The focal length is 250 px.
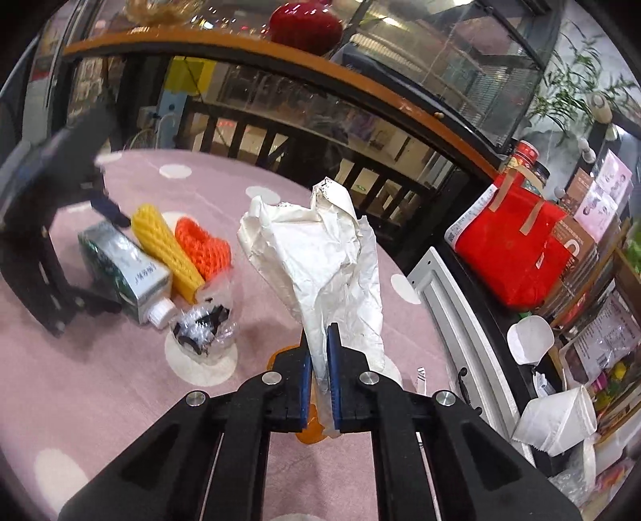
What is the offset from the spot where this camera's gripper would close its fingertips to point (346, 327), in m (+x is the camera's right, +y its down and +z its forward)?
(0.012, -0.004, 0.005)

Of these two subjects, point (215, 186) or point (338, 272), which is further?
point (215, 186)

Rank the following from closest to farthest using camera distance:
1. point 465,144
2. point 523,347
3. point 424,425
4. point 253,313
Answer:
point 424,425
point 253,313
point 523,347
point 465,144

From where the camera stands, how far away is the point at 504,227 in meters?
0.45

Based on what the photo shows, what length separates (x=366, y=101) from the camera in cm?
41.1

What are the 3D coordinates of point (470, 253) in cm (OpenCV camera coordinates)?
(36.2, -4.0, 52.0)

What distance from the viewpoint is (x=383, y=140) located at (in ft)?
3.45

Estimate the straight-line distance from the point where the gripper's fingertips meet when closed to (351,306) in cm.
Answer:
2.5

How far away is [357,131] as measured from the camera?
1.03 metres

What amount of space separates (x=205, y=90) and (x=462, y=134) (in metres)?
1.09

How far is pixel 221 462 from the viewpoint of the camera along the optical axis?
0.130 ft

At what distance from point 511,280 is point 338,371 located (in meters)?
0.51

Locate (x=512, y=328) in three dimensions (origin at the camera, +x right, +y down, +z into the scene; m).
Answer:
(0.397, 0.123, 0.389)

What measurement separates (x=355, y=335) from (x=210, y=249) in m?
0.15

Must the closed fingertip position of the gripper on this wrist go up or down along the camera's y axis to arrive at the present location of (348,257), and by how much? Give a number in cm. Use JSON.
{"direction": "up", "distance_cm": 4.3}

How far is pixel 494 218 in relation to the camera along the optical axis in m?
0.48

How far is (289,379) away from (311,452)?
14.2 centimetres

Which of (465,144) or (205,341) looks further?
(465,144)

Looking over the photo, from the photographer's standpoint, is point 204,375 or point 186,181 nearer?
point 204,375

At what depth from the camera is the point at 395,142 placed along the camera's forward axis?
105.6cm

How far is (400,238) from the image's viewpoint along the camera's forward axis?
129.2cm

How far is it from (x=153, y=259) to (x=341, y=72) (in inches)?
17.20

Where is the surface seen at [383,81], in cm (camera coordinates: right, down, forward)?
(13.3, -40.3, 40.0)

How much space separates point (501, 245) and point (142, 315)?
633 mm

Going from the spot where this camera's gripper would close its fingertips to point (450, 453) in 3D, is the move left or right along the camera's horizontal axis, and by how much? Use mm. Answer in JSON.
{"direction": "right", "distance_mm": 31}

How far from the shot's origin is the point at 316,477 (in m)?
0.15

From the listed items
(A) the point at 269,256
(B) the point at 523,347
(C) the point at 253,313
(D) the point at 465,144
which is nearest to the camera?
(A) the point at 269,256
